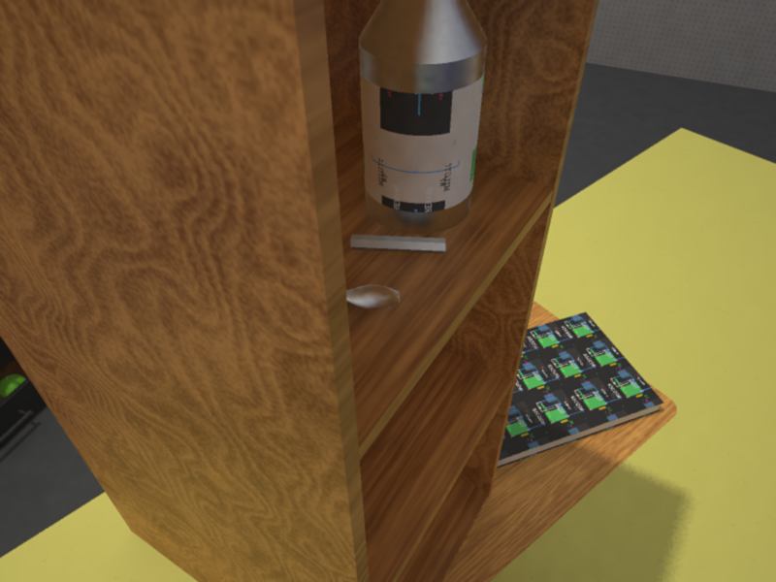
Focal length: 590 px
[INFO] range to the spot at pixel column 540, row 356: 75 cm.
[INFO] the spot at pixel column 593, row 328 depth value: 78 cm.
[INFO] depth reading for the spot at pixel column 598, row 367: 73 cm.
[INFO] larger camera distance the spot at pixel column 436, row 98 or the spot at pixel column 139, row 128: The spot at pixel column 436, row 98.
[INFO] camera range to the spot at pixel column 742, row 170: 109 cm.
[INFO] depth of the spot at pixel column 530, row 429: 67 cm.
[INFO] distance from the spot at pixel column 436, row 98 to the spot at pixel column 139, row 128: 15 cm.
